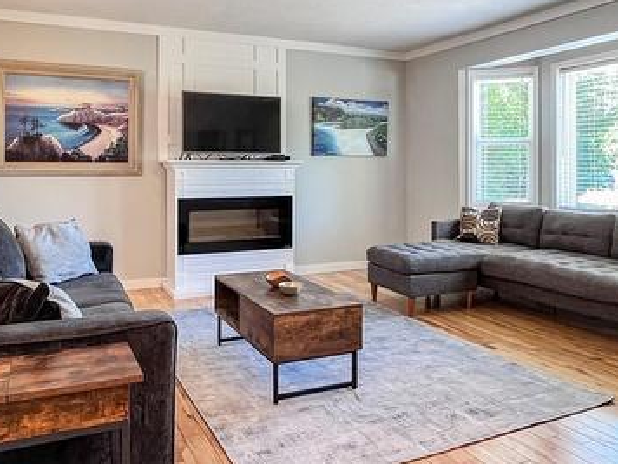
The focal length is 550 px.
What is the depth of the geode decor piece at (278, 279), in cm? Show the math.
Edges: (265, 279), (291, 279)
Physical span ≈ 15.3 cm
Span in pixels = 291 - 265 = 26 px
Distance from the camera = focal length * physical span / span in pixels = 550 * 15.3 / 26 = 323.7 cm
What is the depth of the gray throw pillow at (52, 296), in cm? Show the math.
Edges: (10, 280), (82, 316)
Physical span ≈ 28.7 cm
Span in pixels = sqrt((82 - 10)^2 + (316 - 280)^2) = 80 px
Distance from the camera = focal length * physical span / span in pixels = 550 * 28.7 / 80 = 197.3 cm
